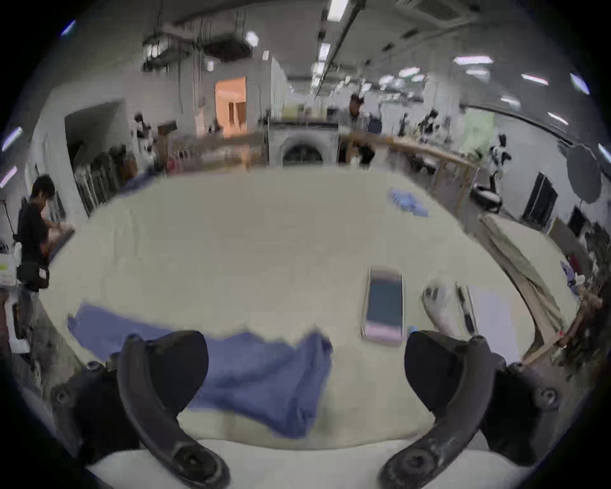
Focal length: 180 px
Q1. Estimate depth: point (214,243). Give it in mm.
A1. 462

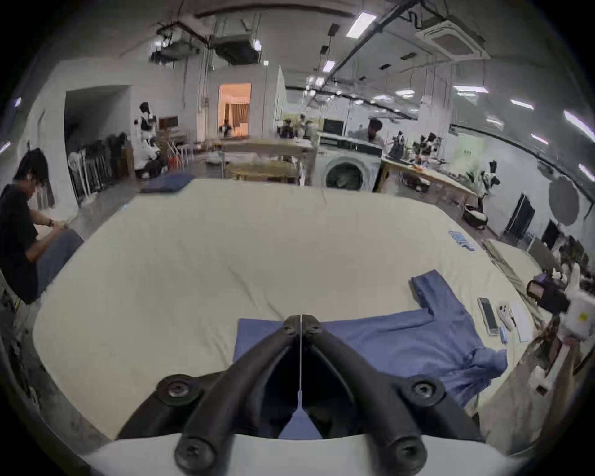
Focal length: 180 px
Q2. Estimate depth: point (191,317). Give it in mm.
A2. 295

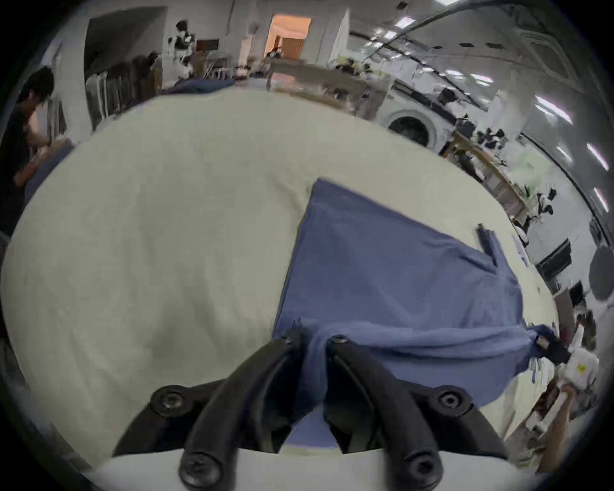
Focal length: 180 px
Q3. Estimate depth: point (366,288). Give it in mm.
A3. 172

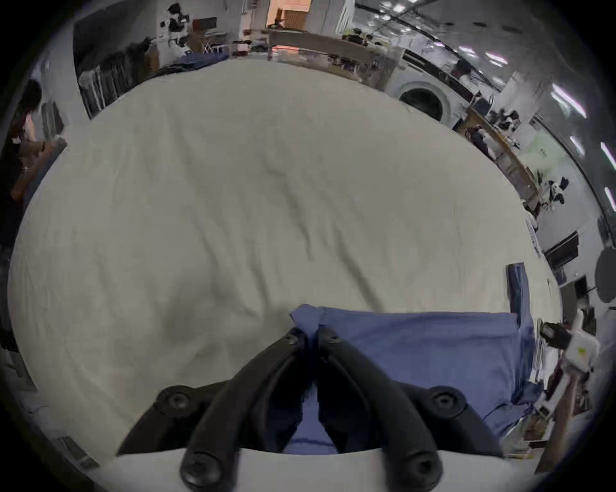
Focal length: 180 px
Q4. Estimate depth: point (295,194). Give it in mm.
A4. 186

